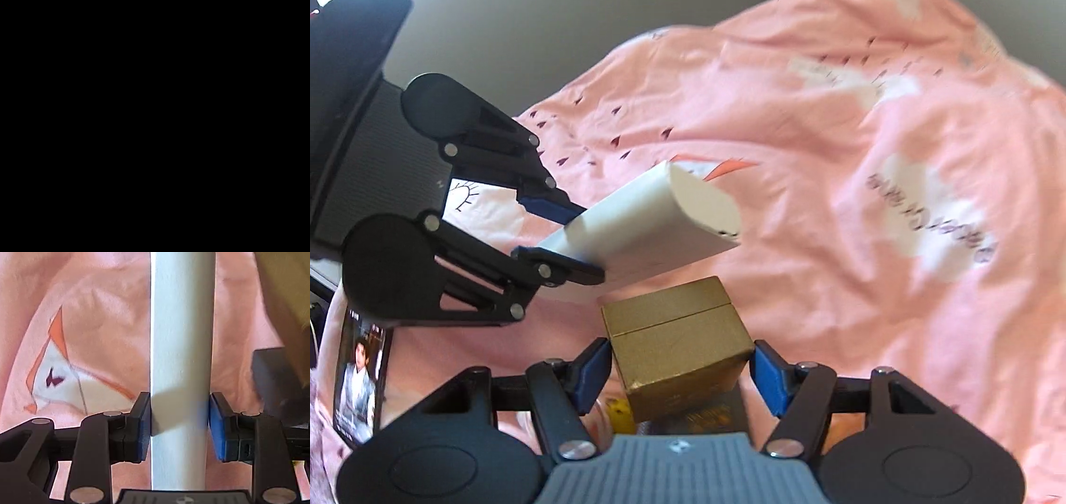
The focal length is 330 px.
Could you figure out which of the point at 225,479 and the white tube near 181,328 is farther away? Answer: The point at 225,479.
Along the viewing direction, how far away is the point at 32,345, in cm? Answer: About 32.3 cm.
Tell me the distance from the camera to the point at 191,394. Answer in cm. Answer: About 13.1 cm.
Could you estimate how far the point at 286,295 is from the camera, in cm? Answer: About 13.3 cm.
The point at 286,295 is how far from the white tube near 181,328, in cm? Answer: About 5.2 cm.
